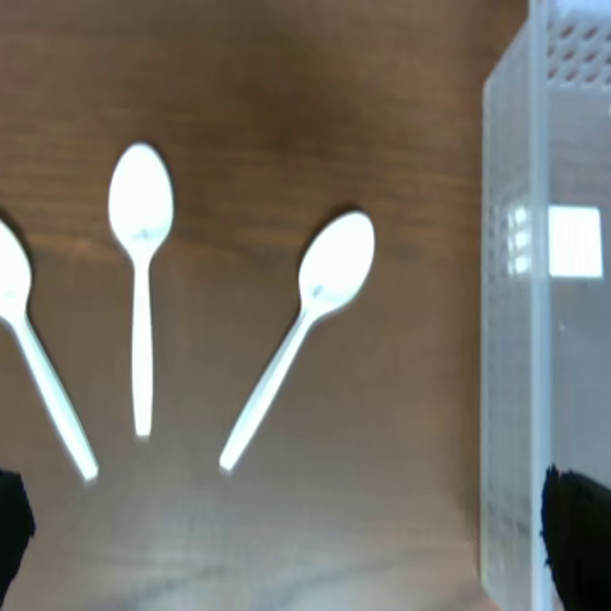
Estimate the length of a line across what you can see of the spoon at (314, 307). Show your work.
Real span ~ 16.0 cm
Opposite edges: (242, 454), (362, 212)
Span in the image = sqrt((362 - 242)**2 + (454 - 212)**2) = 270 px
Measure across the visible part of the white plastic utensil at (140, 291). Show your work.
Real span ~ 17.2 cm
Opposite edges: (140, 143), (140, 437)
Span in the image = 437 - 143 = 294 px
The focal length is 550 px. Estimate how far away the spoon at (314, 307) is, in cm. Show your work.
Depth = focal length * real span / span in the image = 550 * 16.0 / 270 = 32.6 cm
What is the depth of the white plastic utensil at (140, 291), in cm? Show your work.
Depth = focal length * real span / span in the image = 550 * 17.2 / 294 = 32.2 cm
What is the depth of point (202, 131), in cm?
34.4
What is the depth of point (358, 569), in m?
0.323
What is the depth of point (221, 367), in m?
0.329
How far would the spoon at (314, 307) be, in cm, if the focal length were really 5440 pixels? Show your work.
Depth = focal length * real span / span in the image = 5440 * 16.0 / 270 = 322.4 cm
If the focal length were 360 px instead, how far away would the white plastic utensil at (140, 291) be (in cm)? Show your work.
Depth = focal length * real span / span in the image = 360 * 17.2 / 294 = 21.1 cm
